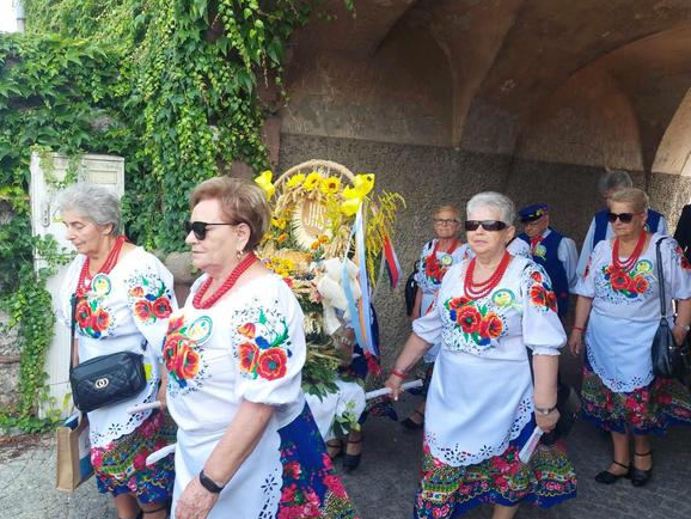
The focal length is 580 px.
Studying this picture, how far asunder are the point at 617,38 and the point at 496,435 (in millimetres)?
5050

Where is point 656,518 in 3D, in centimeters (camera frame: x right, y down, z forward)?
(183, 152, 342)

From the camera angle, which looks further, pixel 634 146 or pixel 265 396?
pixel 634 146

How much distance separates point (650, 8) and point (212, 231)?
546cm

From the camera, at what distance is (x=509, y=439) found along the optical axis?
2.81 meters

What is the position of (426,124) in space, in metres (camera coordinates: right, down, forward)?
(0.83, -1.38, 5.90)

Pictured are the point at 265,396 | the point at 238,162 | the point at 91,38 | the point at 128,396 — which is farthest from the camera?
the point at 91,38

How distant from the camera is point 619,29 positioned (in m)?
5.86

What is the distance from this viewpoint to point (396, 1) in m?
4.71

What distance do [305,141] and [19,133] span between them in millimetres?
2234

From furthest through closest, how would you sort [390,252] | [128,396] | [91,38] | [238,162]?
1. [91,38]
2. [238,162]
3. [390,252]
4. [128,396]

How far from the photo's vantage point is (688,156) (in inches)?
366

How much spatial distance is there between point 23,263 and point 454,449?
350 centimetres

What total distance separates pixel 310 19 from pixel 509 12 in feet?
6.25

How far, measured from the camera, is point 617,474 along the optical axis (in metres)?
3.86

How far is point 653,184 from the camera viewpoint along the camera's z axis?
8873mm

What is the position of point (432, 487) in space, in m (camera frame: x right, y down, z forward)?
(0.42, 1.10, 2.79)

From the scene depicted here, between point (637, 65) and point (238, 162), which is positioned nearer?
point (238, 162)

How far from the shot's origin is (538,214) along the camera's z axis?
15.8 feet

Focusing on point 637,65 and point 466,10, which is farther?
point 637,65

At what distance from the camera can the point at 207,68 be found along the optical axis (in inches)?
164

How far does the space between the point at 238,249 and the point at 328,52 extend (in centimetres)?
352

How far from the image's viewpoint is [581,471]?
400cm
